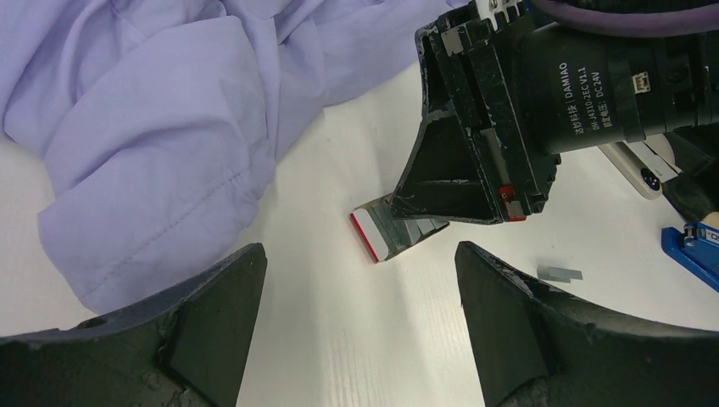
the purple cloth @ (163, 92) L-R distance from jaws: 9 centimetres to the left
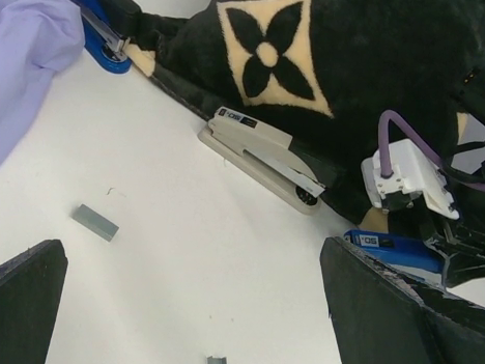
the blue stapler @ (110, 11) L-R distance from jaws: 8 centimetres to the left
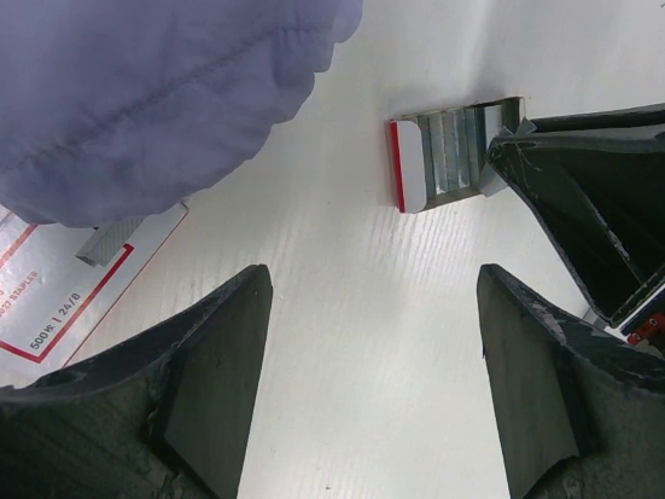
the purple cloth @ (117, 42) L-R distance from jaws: 5 centimetres to the left
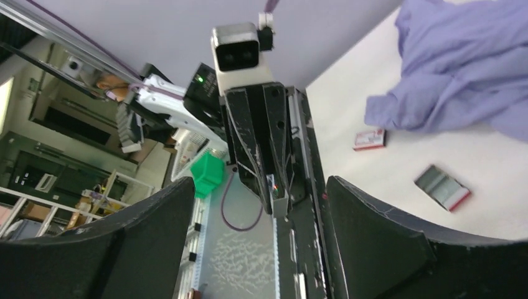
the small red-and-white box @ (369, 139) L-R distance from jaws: 22 centimetres to the right
